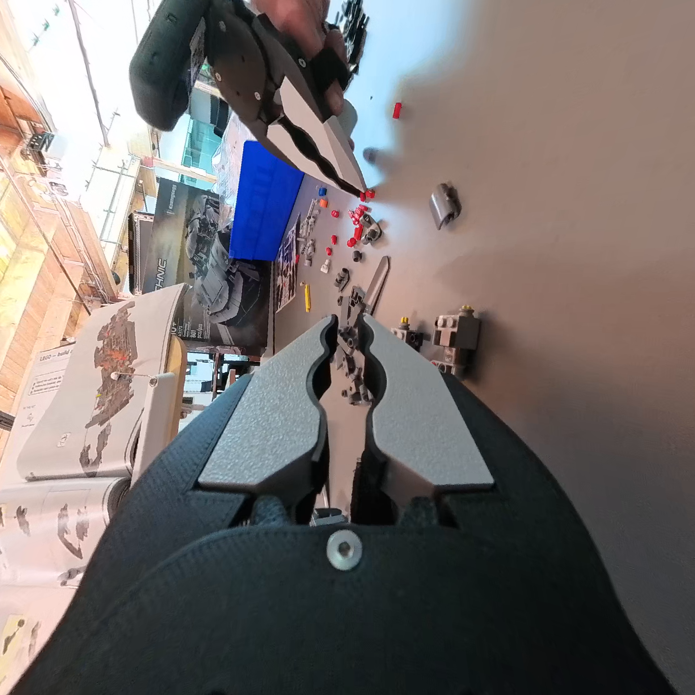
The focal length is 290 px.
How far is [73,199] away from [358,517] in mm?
5272

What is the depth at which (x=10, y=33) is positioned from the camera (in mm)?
2847

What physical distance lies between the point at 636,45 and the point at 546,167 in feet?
0.126

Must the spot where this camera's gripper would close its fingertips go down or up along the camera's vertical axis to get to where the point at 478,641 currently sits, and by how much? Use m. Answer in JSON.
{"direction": "down", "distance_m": 0.056}

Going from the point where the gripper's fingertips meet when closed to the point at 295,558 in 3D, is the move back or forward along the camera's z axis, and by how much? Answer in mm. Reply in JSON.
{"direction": "back", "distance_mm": 104}

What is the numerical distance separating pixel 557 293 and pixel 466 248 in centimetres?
5.8

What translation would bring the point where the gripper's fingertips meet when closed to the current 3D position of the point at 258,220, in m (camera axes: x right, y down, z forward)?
(-0.176, -0.237, 0.426)

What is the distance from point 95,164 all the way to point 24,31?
1.666 m

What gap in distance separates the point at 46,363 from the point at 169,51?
0.487m

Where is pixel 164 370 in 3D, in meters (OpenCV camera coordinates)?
(-0.227, 0.028, 0.361)

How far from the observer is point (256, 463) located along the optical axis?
0.220 feet

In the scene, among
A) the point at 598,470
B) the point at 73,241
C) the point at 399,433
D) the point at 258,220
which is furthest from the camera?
the point at 73,241

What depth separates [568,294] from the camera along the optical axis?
11.1cm

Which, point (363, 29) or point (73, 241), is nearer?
point (363, 29)

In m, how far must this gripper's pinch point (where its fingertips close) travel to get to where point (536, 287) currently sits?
0.085

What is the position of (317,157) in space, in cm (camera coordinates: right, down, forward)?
(-2.7, -17.5, 26.8)

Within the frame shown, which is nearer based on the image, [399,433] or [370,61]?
[399,433]

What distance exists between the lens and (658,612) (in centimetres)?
8.2

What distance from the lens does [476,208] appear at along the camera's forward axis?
155 millimetres

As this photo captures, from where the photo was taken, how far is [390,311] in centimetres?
22.3

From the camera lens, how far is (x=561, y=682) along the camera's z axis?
37 millimetres

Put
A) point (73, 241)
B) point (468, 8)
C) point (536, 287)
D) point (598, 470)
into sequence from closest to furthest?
point (598, 470) < point (536, 287) < point (468, 8) < point (73, 241)

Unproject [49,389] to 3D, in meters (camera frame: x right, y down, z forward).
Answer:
(-0.435, 0.061, 0.426)

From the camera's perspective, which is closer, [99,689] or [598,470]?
[99,689]

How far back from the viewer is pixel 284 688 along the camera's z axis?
3.6cm

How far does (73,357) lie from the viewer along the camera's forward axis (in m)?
0.428

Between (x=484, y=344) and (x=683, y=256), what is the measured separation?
0.231ft
